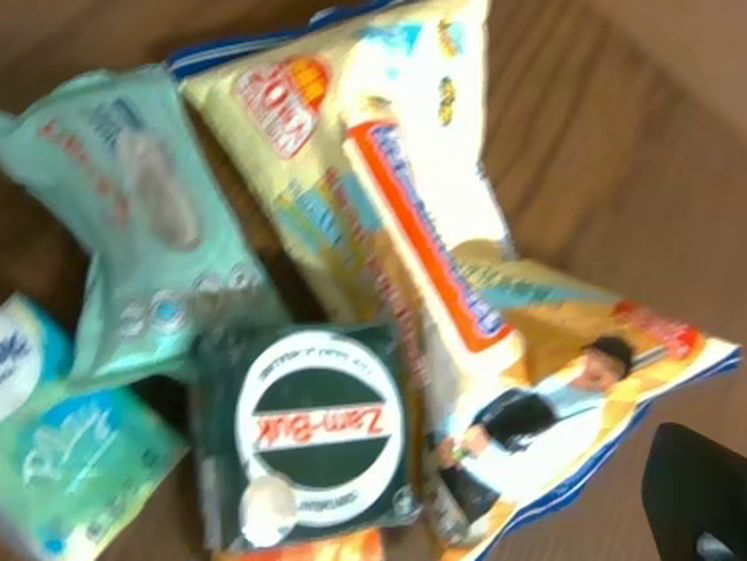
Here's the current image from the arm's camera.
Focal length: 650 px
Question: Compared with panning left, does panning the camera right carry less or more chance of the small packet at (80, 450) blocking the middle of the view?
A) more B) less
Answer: B) less

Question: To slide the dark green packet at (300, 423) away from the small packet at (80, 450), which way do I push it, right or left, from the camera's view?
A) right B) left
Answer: A) right

